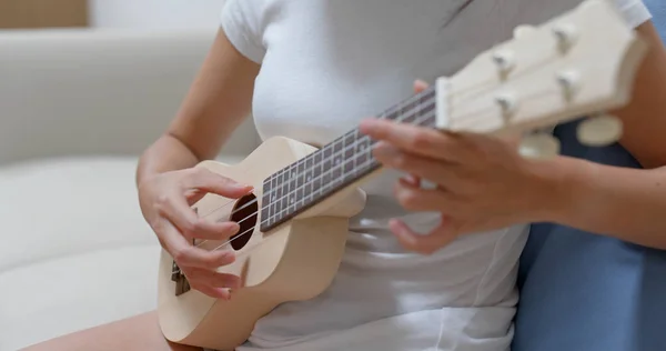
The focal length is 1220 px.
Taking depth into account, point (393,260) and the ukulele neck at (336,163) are 18.3 cm apart.
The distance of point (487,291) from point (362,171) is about 27.9 cm.
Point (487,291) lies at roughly 119.4 cm from the camera.
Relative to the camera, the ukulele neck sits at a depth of 101.6 cm.
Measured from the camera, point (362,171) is 97.4 cm away.
